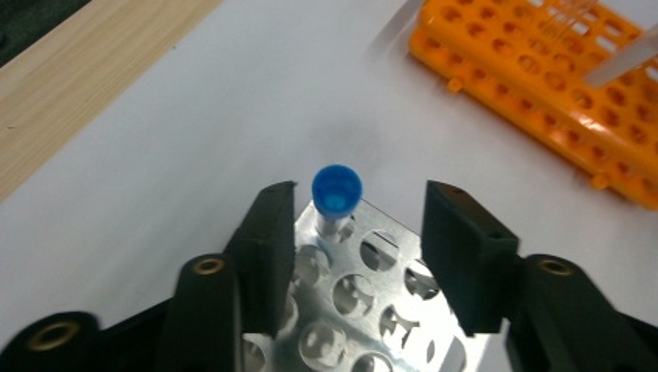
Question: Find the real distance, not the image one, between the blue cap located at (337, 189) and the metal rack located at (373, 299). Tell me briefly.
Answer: Somewhere around 6.3 cm.

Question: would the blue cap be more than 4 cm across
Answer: no

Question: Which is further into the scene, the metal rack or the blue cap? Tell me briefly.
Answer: The more distant is the metal rack.

